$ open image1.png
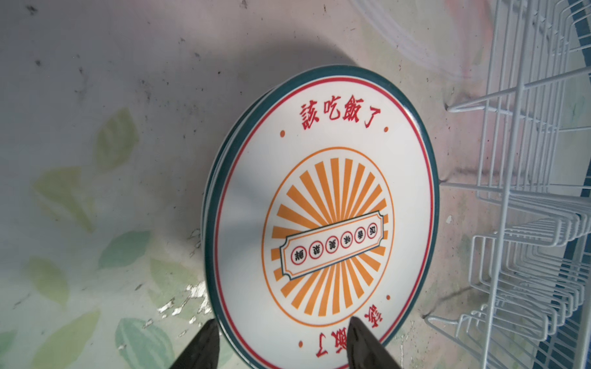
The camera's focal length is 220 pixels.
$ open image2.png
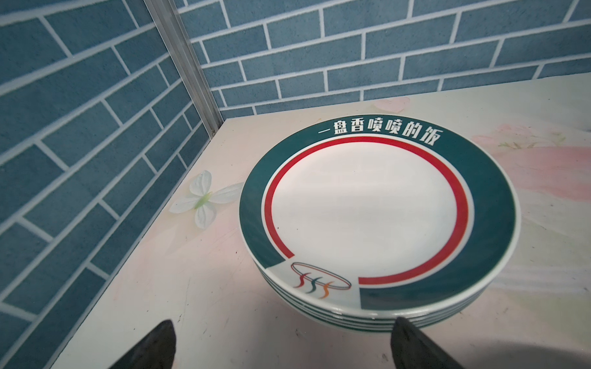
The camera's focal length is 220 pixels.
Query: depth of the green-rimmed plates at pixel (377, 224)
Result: Roughly 18.6 cm from the viewpoint.
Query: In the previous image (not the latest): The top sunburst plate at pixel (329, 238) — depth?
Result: Maybe 15.0 cm.
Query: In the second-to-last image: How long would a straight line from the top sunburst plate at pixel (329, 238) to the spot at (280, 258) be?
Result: Close to 3.9 cm.
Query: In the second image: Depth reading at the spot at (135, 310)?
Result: I'd estimate 19.8 cm.
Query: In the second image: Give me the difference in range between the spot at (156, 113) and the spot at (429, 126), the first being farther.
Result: About 15.1 cm.
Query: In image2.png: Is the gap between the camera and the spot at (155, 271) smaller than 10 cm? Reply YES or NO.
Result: NO.
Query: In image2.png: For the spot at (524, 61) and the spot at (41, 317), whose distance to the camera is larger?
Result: My answer is the spot at (524, 61).
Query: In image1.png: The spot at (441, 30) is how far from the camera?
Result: The depth is 23.9 cm.
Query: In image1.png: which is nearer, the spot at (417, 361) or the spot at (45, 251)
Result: The spot at (45, 251), I think.
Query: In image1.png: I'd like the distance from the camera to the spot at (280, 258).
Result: 12.8 cm.
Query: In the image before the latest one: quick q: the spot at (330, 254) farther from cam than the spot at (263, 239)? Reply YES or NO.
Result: YES.
